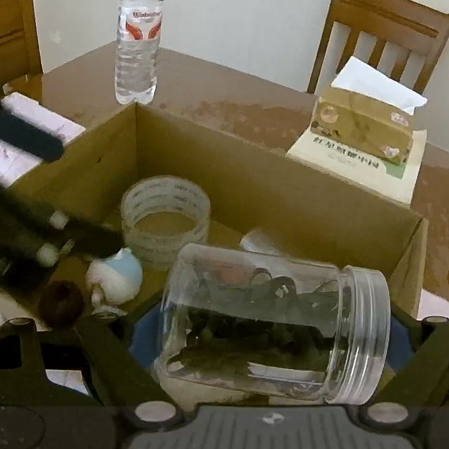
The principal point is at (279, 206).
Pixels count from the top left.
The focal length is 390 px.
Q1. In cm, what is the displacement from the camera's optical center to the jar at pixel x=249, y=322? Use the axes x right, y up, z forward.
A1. (-0.7, -3.4, 11.3)

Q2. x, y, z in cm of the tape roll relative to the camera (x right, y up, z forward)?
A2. (-11.0, 1.3, 37.4)

